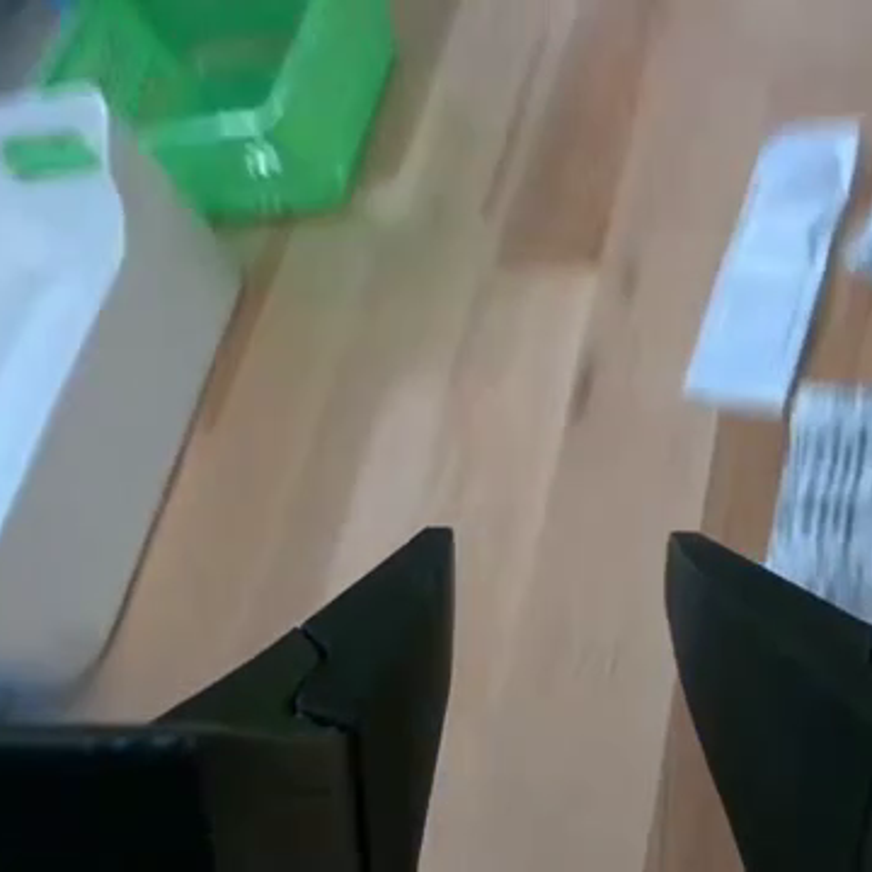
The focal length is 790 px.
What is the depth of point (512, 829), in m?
0.193
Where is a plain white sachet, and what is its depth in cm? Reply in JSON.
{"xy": [759, 316], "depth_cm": 22.1}
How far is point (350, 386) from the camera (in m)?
0.274
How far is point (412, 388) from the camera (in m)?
0.262
